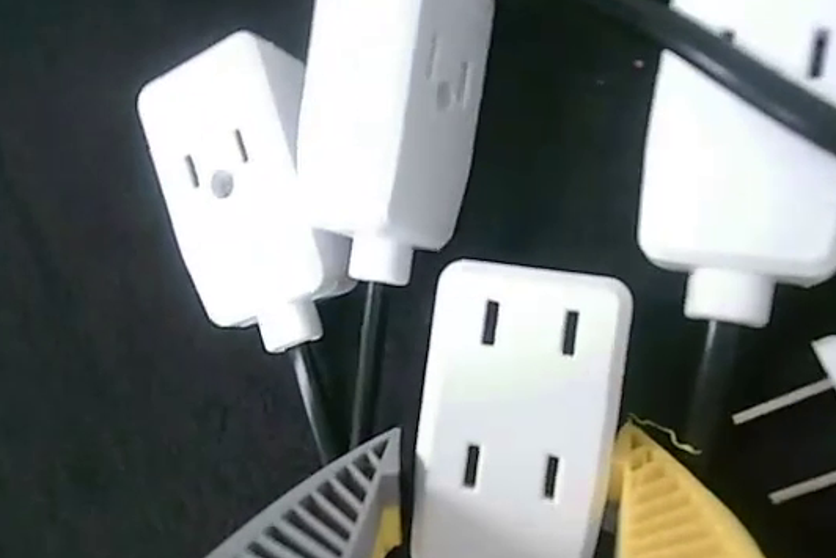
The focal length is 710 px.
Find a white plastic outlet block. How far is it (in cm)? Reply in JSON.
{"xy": [527, 357], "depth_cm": 10.8}
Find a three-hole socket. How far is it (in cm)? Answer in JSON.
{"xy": [222, 181], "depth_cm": 13.8}
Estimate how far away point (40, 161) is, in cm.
18.4
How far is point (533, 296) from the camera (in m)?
0.108
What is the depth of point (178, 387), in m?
0.163
